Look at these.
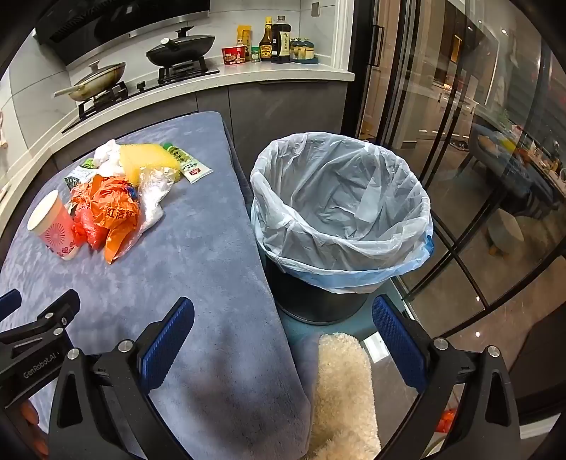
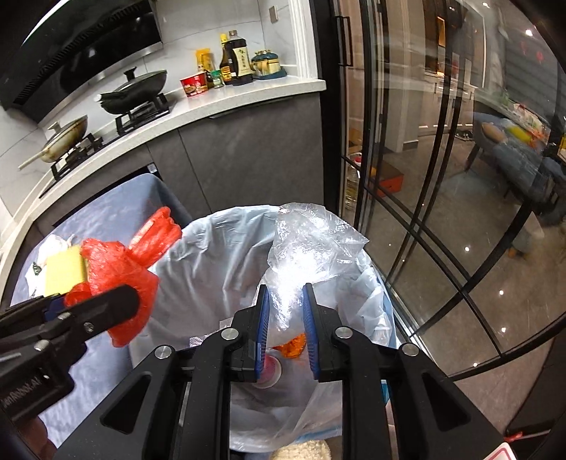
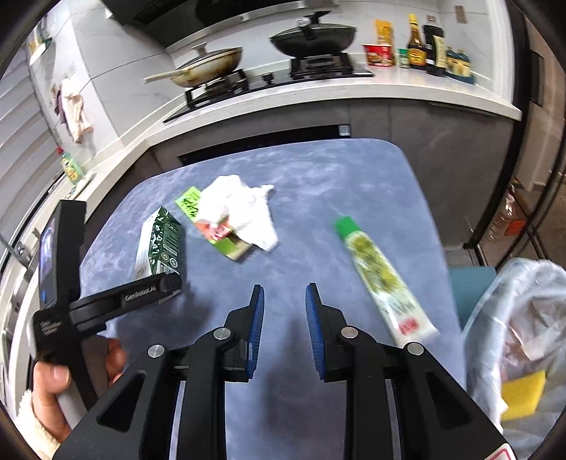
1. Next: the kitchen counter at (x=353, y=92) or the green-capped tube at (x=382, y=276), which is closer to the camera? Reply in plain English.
In the comparison between the kitchen counter at (x=353, y=92) and the green-capped tube at (x=382, y=276), the closer to the camera is the green-capped tube.
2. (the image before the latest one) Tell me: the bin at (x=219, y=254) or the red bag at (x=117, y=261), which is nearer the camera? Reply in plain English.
When the bin at (x=219, y=254) and the red bag at (x=117, y=261) are compared by distance to the camera, the closer is the red bag.
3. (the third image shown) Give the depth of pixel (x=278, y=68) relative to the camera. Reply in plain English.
The range from the camera to pixel (x=278, y=68) is 837 mm.
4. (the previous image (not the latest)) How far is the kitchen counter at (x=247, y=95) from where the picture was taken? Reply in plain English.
The estimated depth of the kitchen counter at (x=247, y=95) from the camera is 579 mm.
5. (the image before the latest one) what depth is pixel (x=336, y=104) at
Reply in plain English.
The camera's distance to pixel (x=336, y=104) comes out to 720 mm.
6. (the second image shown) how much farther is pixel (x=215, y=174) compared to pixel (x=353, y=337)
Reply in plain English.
Pixel (x=215, y=174) sits deeper in the scene than pixel (x=353, y=337), by 676 mm.
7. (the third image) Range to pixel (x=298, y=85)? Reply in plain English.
The distance from the camera to pixel (x=298, y=85) is 506 mm.
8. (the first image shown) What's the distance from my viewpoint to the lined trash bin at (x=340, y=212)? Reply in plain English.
The scene depth at the lined trash bin at (x=340, y=212) is 473 mm.
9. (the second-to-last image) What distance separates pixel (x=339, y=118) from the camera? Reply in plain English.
The camera's distance to pixel (x=339, y=118) comes out to 766 mm.
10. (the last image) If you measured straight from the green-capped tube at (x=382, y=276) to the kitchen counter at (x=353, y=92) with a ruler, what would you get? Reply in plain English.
The actual distance between the green-capped tube at (x=382, y=276) and the kitchen counter at (x=353, y=92) is close to 499 mm.
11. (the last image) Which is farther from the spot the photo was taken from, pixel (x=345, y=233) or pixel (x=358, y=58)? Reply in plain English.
Checking pixel (x=345, y=233) against pixel (x=358, y=58), the farther from the camera turns out to be pixel (x=358, y=58).
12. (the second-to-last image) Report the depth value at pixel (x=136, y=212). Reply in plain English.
The distance from the camera to pixel (x=136, y=212) is 321 mm.
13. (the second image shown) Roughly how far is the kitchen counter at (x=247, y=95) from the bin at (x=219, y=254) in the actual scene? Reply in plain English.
A string stretched from the kitchen counter at (x=247, y=95) to the bin at (x=219, y=254) would measure 558 mm.
